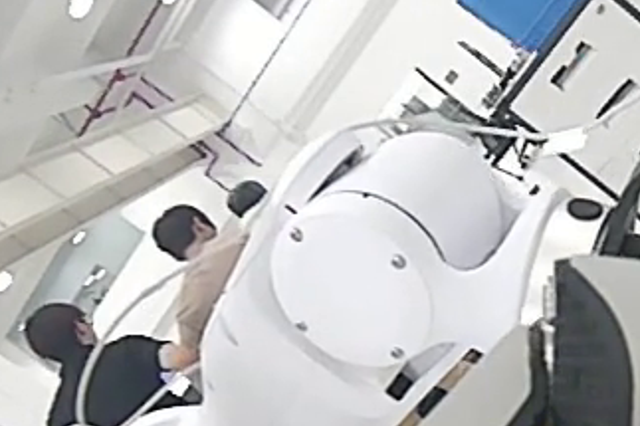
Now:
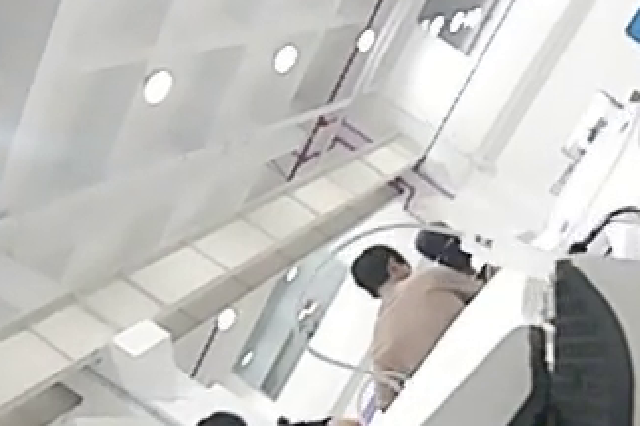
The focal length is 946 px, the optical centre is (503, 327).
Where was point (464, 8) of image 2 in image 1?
out of view
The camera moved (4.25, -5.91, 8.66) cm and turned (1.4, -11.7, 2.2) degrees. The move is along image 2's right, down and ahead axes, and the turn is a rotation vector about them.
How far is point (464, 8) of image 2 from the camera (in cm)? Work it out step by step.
In image 1: out of view, so can't triangulate
Estimated depth ≈ 649.4 cm
